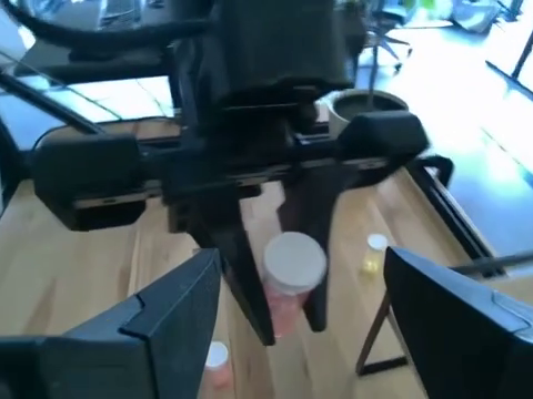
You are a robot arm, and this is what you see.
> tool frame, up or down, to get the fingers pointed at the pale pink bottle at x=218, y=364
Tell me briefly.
It's down in the gripper's frame.
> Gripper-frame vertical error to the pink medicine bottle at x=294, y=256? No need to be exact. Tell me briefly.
You'd move 3 cm down.
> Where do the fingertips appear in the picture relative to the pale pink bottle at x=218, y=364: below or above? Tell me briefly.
In the picture, the fingertips are above the pale pink bottle at x=218, y=364.
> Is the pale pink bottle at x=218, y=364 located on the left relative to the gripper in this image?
yes
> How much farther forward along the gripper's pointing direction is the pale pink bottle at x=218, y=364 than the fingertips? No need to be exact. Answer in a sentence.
Along the tool axis, the pale pink bottle at x=218, y=364 sits beyond the tool tip by 18 cm.
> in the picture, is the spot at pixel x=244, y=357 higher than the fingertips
No.
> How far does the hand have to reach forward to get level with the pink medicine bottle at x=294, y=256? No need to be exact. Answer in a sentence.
The pink medicine bottle at x=294, y=256 lies ahead of the gripper tips, along the gripper axis, by 5 cm.
